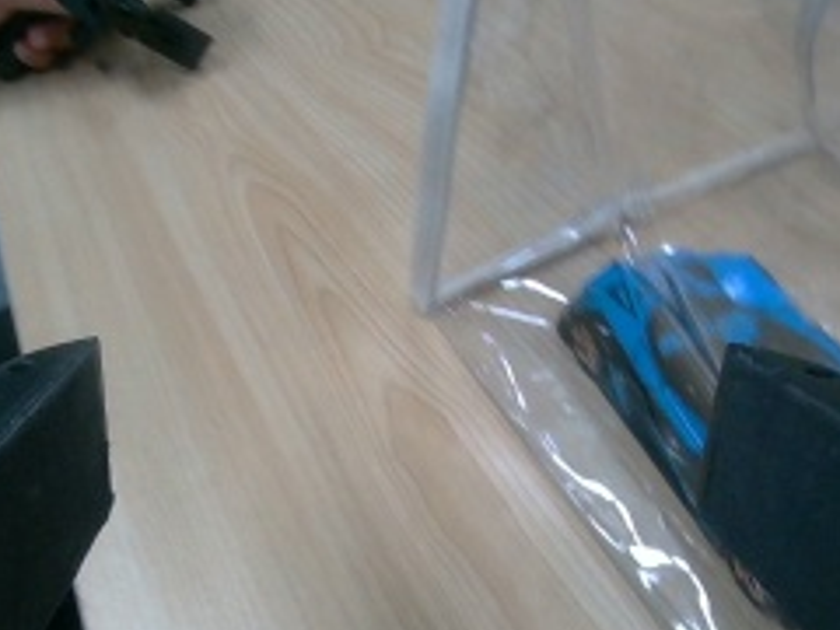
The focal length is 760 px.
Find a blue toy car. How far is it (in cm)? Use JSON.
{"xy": [670, 306], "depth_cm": 26.0}
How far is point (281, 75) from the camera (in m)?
0.455
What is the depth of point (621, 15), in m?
0.443
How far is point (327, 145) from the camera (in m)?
0.398
